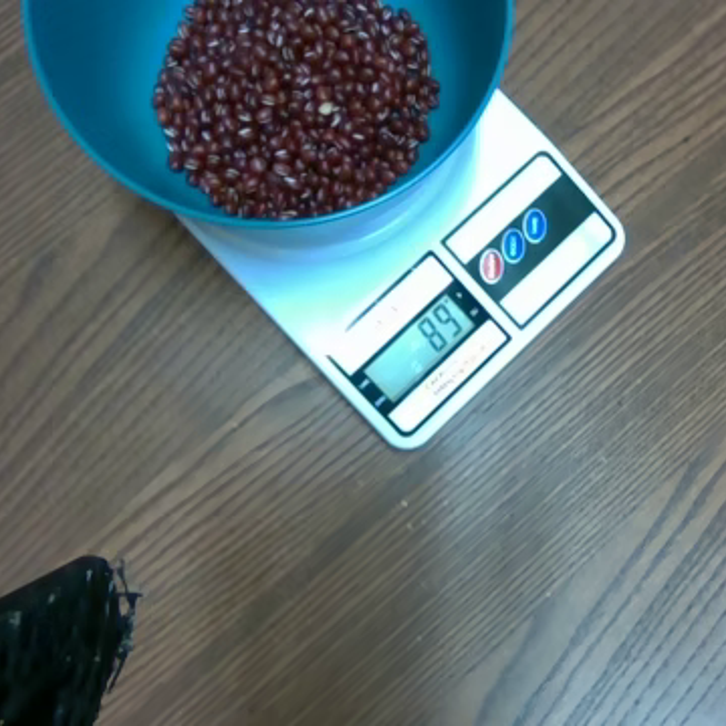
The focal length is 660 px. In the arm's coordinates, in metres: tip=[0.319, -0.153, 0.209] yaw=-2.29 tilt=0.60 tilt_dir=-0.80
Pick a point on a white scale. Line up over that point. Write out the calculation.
White scale: at (410, 291)
Where the gripper would land: (413, 500)
Gap right in the picture ~ -0.004 m
Gap up in the picture ~ 0.094 m
Picture right, in the arm's axes = (cos(yaw), sin(yaw)) = (cos(-2.29), sin(-2.29)) = (-0.659, -0.752)
Picture up, in the arm's axes = (-sin(yaw), cos(yaw)) = (0.752, -0.659)
Move = gap right * picture right + gap up * picture up = -0.004 * (-0.659, -0.752) + 0.094 * (0.752, -0.659) = (0.073, -0.059) m
New position = tip + move = (0.319, -0.153) + (0.073, -0.059) = (0.392, -0.212) m
Distance to move = sqrt(0.073**2 + (-0.059)**2) = 0.094 m
Lined up before moving (within 0.02 m)? 0.094 >= 0.02, so no
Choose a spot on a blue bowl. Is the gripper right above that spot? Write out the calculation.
Blue bowl: at (97, 39)
Where the gripper would land: (413, 500)
Gap right in the picture ~ -0.125 m
Gap up in the picture ~ 0.176 m
Picture right, in the arm's axes = (cos(yaw), sin(yaw)) = (cos(-2.29), sin(-2.29)) = (-0.659, -0.752)
Picture up, in the arm's axes = (-sin(yaw), cos(yaw)) = (0.752, -0.659)
Move = gap right * picture right + gap up * picture up = -0.125 * (-0.659, -0.752) + 0.176 * (0.752, -0.659) = (0.215, -0.022) m
New position = tip + move = (0.319, -0.153) + (0.215, -0.022) = (0.534, -0.175) m
Distance to move = sqrt(0.215**2 + (-0.022)**2) = 0.216 m
Lined up (within 0.02 m)? 0.216 >= 0.02, so no
